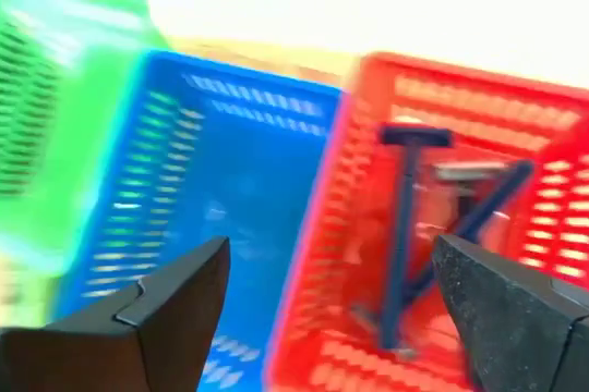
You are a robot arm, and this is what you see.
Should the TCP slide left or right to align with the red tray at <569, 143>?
Right, no doubt.
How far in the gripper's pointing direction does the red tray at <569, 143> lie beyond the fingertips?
Something like 0.067 m.
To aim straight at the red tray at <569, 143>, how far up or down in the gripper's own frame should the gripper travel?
That's 0.022 m up, gripper frame.
